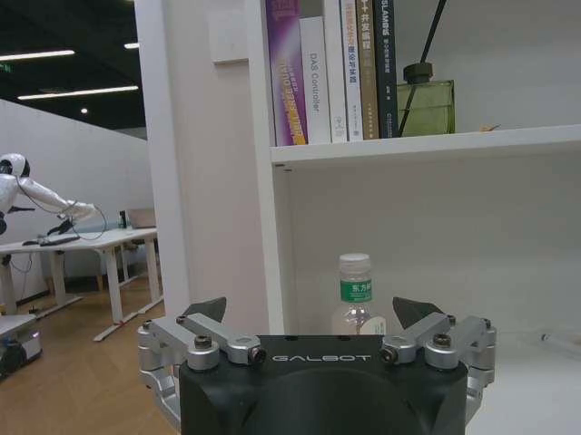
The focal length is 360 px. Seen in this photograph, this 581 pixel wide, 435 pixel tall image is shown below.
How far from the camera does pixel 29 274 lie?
12.432ft

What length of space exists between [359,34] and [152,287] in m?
3.470

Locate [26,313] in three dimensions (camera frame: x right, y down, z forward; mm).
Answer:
(-2547, 868, 3409)

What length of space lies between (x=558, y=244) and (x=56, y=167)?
15.993 ft

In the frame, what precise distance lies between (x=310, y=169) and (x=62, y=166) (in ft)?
15.206

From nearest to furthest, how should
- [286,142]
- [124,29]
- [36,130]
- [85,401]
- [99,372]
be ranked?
[286,142]
[85,401]
[99,372]
[36,130]
[124,29]

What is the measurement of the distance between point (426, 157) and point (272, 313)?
11.60 inches

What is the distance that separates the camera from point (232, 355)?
0.145 meters

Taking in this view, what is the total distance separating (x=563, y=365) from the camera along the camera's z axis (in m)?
0.541

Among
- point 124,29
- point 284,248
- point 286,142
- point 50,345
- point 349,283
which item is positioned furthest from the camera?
point 124,29

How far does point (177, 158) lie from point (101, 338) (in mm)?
2545

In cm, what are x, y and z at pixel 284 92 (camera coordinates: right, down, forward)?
(-0.9, -17.3, 47.3)

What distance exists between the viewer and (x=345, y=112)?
46.4cm

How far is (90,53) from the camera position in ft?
17.726

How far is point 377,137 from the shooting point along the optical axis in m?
0.463

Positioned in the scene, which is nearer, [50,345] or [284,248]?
[284,248]

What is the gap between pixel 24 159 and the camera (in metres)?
2.518

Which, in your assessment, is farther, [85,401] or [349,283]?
[85,401]

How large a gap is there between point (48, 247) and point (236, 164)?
8.988 ft

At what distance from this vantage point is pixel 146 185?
19.265ft

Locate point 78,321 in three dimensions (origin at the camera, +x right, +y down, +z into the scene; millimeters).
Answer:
(-1888, 872, 3143)

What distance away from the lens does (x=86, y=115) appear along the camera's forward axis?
250.75 inches

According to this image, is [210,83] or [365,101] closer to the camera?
[365,101]
